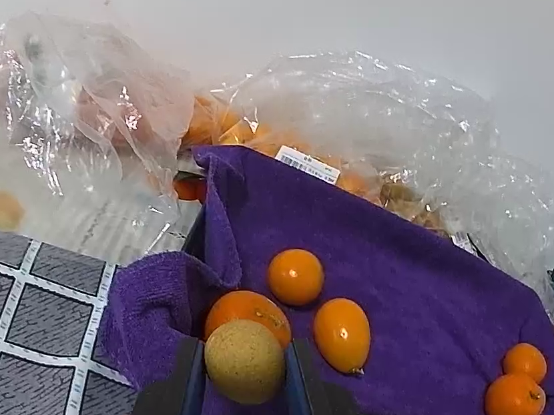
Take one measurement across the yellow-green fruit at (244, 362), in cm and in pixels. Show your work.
Real size ≈ 2.4 cm
Edge pixels: (244, 319), (244, 403)
Size in pixels = 403 − 319 = 84 px
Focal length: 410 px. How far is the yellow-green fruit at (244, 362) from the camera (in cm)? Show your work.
Depth = focal length × real size / size in pixels = 410 × 2.4 / 84 = 11.7 cm
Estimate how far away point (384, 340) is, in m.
0.251
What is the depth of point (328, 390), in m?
0.091
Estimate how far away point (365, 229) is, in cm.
33.0
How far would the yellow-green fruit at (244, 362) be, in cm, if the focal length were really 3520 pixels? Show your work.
Depth = focal length × real size / size in pixels = 3520 × 2.4 / 84 = 100.6 cm
